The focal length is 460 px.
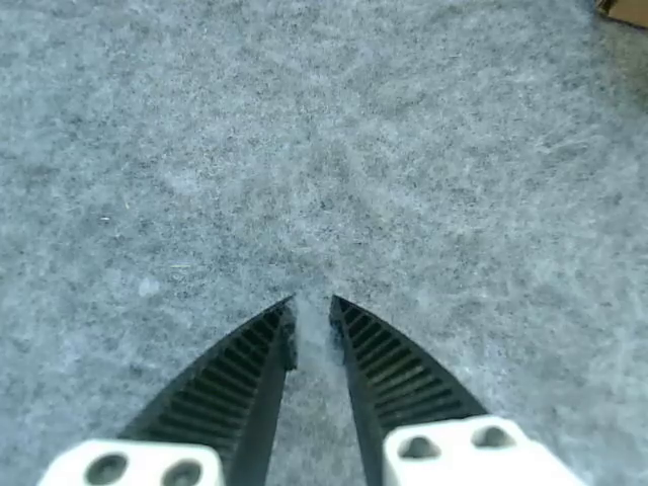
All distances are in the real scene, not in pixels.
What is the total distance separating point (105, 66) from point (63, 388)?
0.103 meters

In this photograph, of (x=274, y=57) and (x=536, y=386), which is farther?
(x=274, y=57)

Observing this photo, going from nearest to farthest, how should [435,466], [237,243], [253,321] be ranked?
[435,466], [253,321], [237,243]

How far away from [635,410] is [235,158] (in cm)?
13.7

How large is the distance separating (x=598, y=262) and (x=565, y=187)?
24 millimetres

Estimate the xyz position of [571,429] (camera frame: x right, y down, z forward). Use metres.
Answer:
(0.068, 0.052, 0.127)

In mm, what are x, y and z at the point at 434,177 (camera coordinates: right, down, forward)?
(34, -20, 141)

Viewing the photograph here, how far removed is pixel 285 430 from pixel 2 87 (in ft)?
0.474

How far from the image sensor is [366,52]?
0.490 ft

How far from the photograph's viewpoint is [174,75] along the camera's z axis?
0.494 ft

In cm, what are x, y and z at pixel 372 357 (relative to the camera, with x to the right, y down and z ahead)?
(1.1, 2.6, 10.4)

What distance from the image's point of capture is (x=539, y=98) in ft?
0.475

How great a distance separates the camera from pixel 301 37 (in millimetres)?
151

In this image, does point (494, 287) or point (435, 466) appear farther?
point (494, 287)

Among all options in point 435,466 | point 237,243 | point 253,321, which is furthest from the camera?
point 237,243

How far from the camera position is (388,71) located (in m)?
0.148

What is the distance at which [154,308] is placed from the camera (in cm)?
13.7

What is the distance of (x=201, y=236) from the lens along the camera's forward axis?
0.462ft

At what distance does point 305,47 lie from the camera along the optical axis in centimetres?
15.0

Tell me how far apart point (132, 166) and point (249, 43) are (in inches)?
2.19

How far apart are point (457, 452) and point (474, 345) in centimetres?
6.3

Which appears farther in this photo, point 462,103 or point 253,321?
point 462,103

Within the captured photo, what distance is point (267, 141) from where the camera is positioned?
14.5 cm
